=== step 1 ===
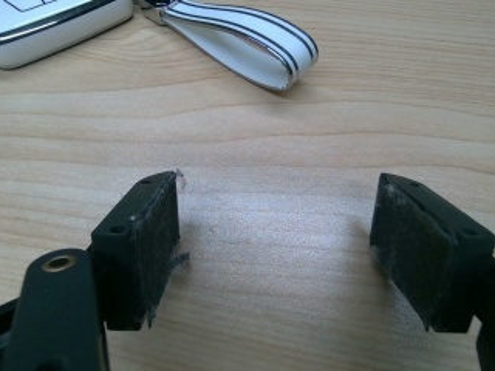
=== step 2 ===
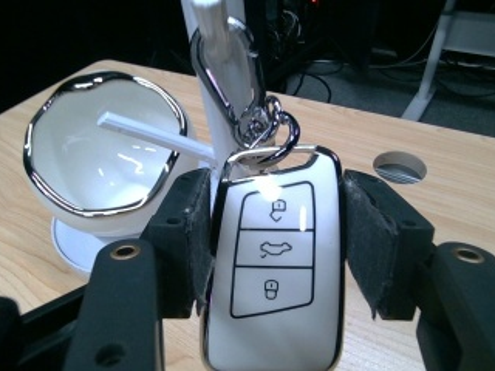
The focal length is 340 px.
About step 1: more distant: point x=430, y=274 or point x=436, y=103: point x=436, y=103
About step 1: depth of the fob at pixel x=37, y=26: 0.136 meters
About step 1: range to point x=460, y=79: 0.143 meters
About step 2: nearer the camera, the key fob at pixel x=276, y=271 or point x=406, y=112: the key fob at pixel x=276, y=271
